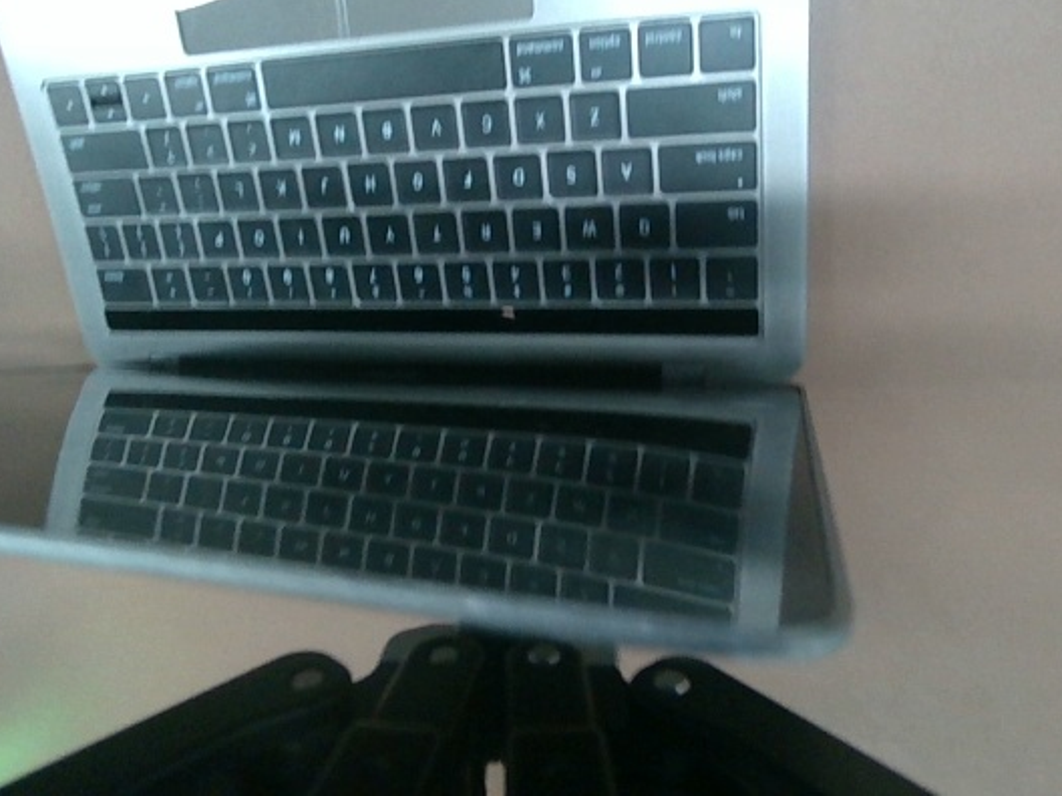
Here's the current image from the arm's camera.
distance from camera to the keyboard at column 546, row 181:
27 cm.
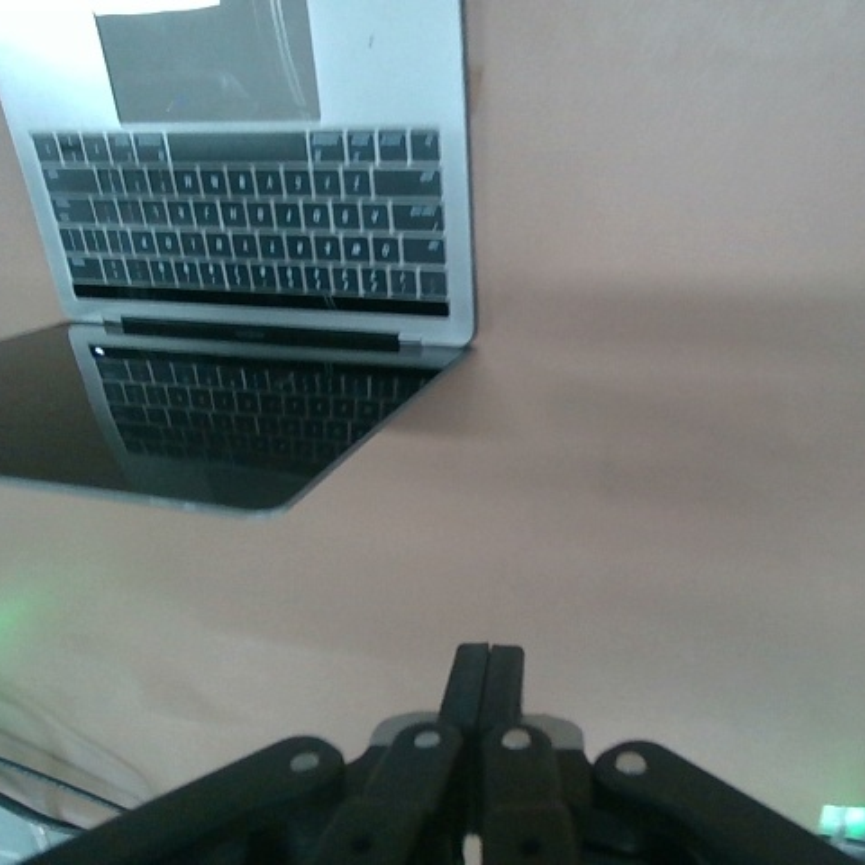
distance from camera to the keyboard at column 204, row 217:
43 cm.
